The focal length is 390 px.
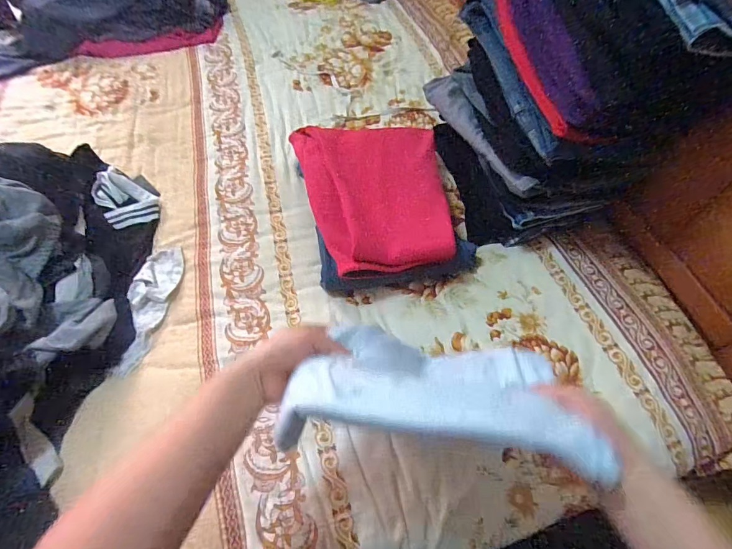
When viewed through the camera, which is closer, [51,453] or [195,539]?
[195,539]

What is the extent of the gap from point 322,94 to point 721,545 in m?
1.004

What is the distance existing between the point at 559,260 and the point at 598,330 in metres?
0.142

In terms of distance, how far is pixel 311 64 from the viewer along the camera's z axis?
1.027 meters

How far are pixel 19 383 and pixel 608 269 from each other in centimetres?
93.7

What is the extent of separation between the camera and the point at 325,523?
50.9 centimetres

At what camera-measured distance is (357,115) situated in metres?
0.930

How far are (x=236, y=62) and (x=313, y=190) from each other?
0.589 metres

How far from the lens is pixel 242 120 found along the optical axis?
918mm

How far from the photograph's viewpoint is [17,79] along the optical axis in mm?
1024

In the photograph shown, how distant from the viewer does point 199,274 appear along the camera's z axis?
708mm

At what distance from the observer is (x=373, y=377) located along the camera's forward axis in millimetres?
336

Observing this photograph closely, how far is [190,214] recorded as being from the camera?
0.783 m

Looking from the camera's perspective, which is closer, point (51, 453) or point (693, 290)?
point (51, 453)

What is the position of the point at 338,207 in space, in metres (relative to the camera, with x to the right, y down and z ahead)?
(-0.047, -0.114, 0.667)

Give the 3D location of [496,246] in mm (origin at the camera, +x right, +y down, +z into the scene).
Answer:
(241, -51, 730)

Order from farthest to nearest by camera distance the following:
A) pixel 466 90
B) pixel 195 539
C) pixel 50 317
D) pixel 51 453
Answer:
pixel 466 90
pixel 50 317
pixel 51 453
pixel 195 539

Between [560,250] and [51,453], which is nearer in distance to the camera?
[51,453]

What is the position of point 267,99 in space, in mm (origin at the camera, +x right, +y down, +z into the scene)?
(-240, -426, 958)

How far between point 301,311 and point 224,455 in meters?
0.339

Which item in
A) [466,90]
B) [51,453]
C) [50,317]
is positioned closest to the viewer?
[51,453]

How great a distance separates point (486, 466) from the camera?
53.9 centimetres

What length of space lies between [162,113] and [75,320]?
57.6cm
